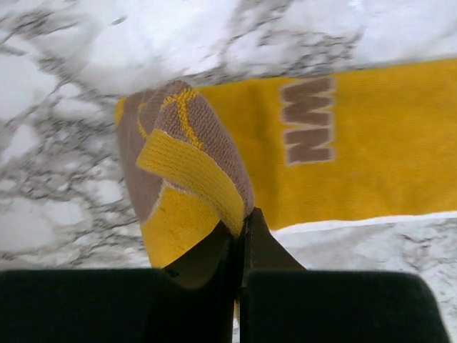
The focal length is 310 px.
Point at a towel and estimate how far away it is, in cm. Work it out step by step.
Location: (422, 138)
Edge pixels: (334, 74), (356, 220)
Apparent span = √((356 − 334)² + (220 − 74)²) = 148 px
Actual span ≈ 11.9 cm
Distance from the camera = focal length × actual span ÷ apparent span = 310 × 11.9 ÷ 148 = 24.9 cm
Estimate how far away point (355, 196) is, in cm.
25.2
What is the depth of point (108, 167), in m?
0.244
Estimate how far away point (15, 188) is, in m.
0.249
